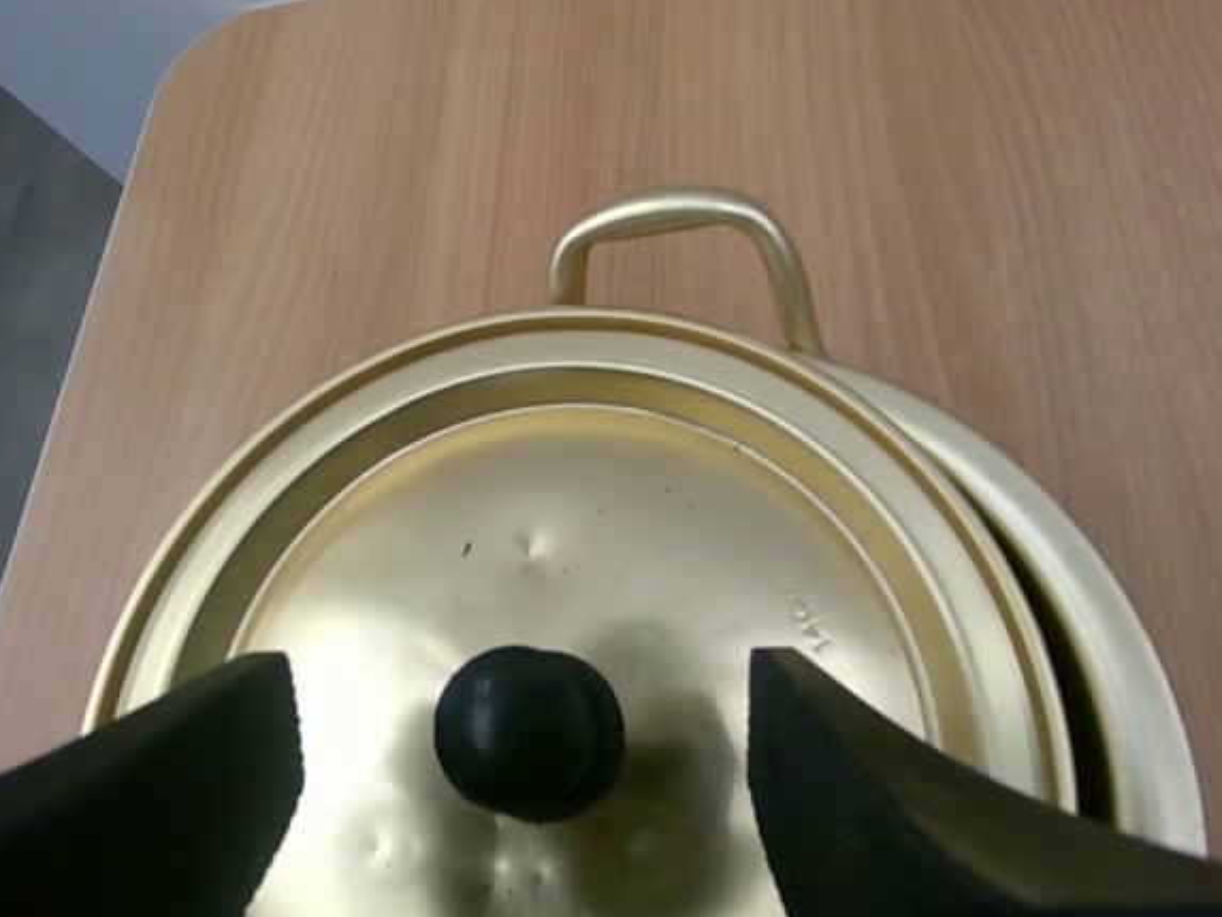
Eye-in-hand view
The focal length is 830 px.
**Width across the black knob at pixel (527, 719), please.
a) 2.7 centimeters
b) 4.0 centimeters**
a) 2.7 centimeters

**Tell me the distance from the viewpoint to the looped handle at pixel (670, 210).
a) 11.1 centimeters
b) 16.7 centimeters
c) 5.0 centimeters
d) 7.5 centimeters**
b) 16.7 centimeters

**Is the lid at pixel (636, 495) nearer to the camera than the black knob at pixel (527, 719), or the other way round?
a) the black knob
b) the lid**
a) the black knob

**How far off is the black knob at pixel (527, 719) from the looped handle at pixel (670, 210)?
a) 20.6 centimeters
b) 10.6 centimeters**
b) 10.6 centimeters

